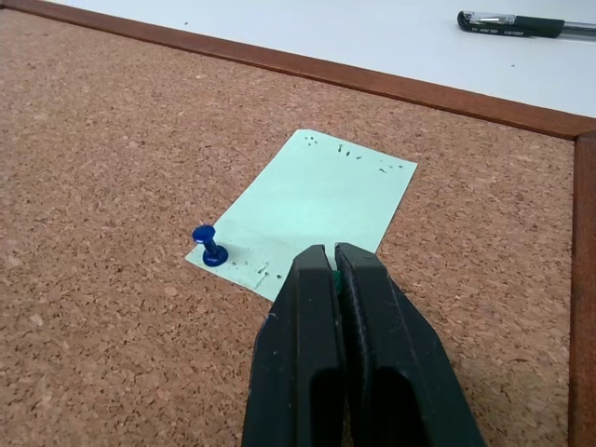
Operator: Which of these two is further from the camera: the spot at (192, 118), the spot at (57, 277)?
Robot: The spot at (192, 118)
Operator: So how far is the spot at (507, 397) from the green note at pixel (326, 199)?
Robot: Around 0.075 m
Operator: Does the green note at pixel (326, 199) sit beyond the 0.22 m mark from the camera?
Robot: No
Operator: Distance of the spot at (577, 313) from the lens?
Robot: Around 0.097 m
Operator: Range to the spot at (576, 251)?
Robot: Around 0.109 m
